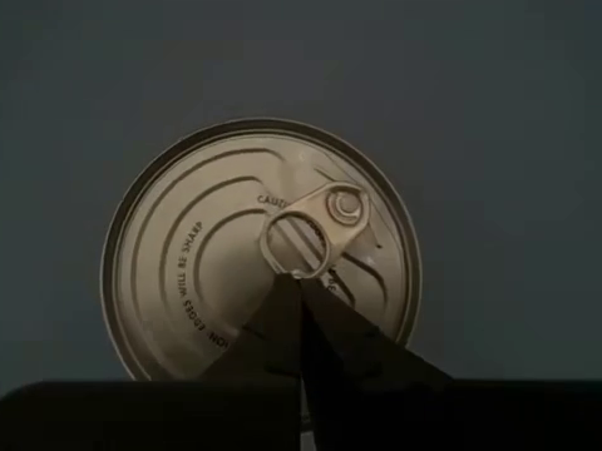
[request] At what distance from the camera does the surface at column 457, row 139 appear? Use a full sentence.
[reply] The camera sees the surface at column 457, row 139 at a depth of 152 mm.
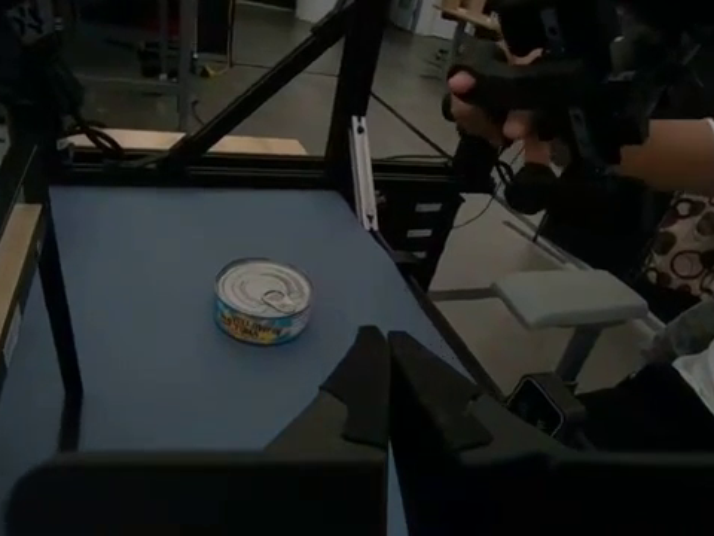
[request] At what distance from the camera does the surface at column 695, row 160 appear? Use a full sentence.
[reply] The camera sees the surface at column 695, row 160 at a depth of 482 mm.
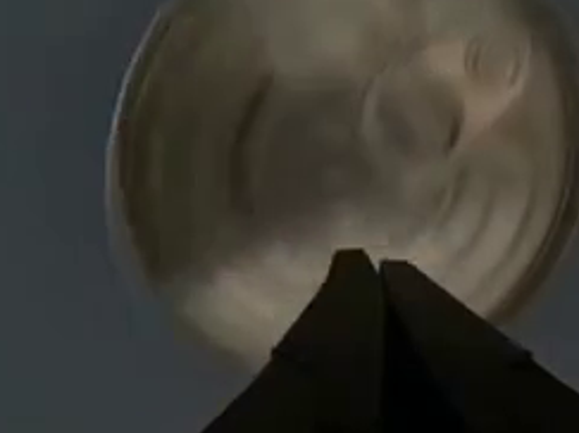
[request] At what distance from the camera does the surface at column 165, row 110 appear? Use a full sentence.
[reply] The camera sees the surface at column 165, row 110 at a depth of 150 mm.
